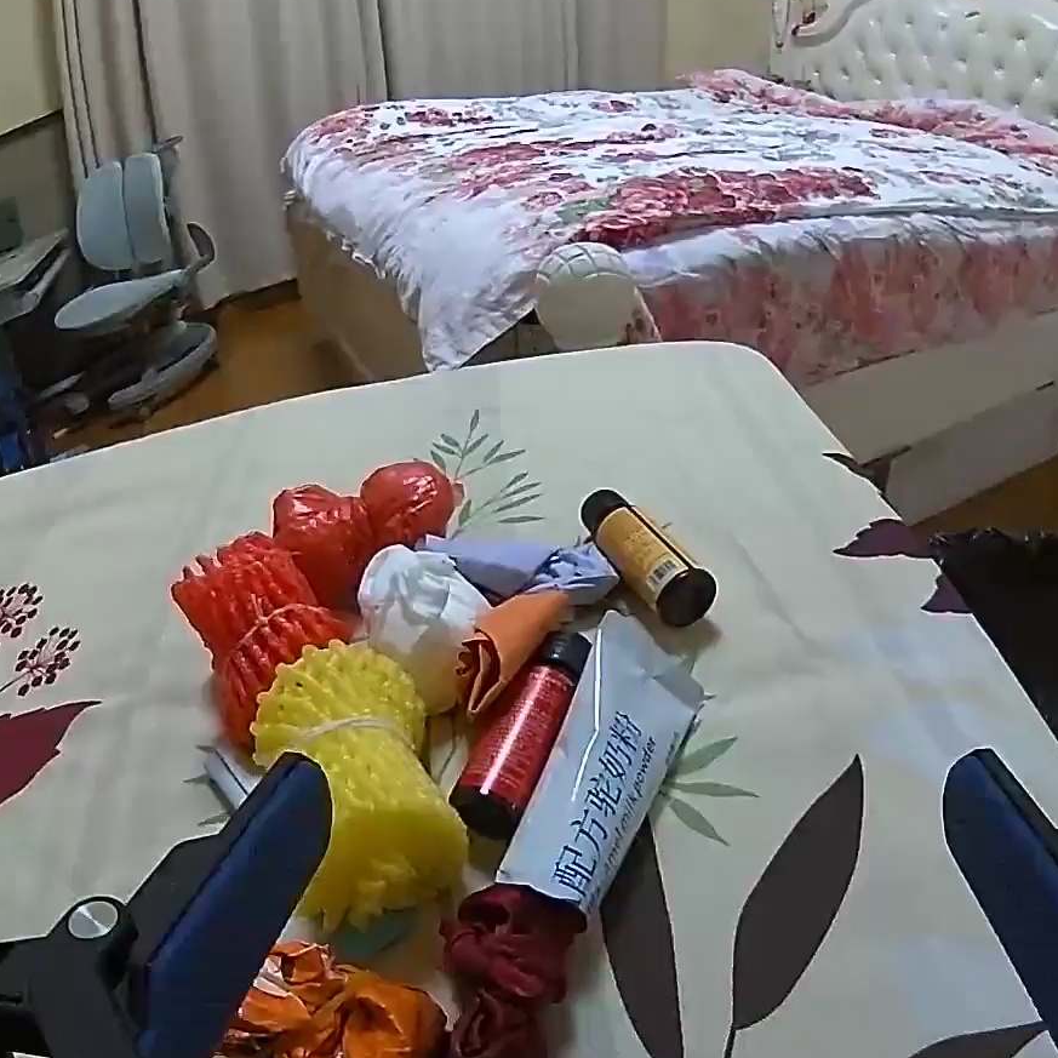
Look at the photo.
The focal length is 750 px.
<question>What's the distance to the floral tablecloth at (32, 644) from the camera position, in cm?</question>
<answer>26.3 centimeters</answer>
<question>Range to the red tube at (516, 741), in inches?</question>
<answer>8.0 inches</answer>
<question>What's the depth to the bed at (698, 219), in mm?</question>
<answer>750 millimeters</answer>
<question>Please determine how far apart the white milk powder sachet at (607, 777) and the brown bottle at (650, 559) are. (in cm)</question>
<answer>9.4 centimeters</answer>
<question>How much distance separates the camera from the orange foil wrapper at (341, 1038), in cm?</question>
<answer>13.3 centimeters</answer>
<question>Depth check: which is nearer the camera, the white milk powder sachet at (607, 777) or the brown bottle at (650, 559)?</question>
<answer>the white milk powder sachet</answer>
